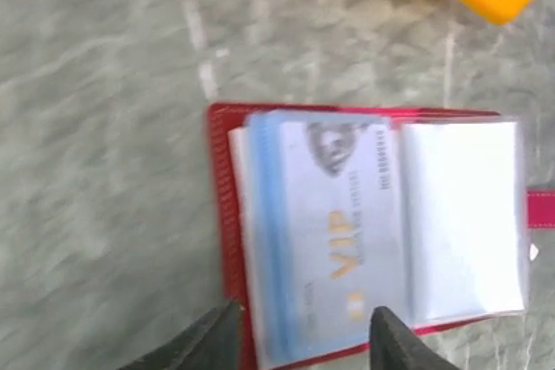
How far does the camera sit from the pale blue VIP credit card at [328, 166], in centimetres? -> 21.6
